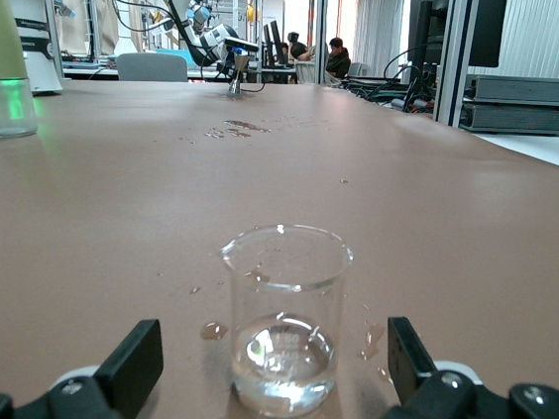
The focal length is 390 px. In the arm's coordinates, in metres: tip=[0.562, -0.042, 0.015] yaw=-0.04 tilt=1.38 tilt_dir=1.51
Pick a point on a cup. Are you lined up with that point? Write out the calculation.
Cup: pixel (286, 269)
Spot straight below the gripper: (274, 370)
Gap right in the image ≈ 0.004 m
Gap up in the image ≈ 0.086 m
Image right, in the arm's axes = (cos(yaw), sin(yaw)) = (cos(-0.04), sin(-0.04)) = (0.999, -0.040)
Image up, in the arm's axes = (-sin(yaw), cos(yaw)) = (0.040, 0.999)
Move = gap right * image right + gap up * image up = 0.004 * (0.999, -0.040) + 0.086 * (0.040, 0.999) = (0.007, 0.086) m
Goal = tip + move = (0.562, -0.042) + (0.007, 0.086) = (0.569, 0.044) m
Distance to move = sqrt(0.007^2 + 0.086^2) = 0.086 m
Lined up (within 0.02 m)? 0.086 >= 0.02, so no
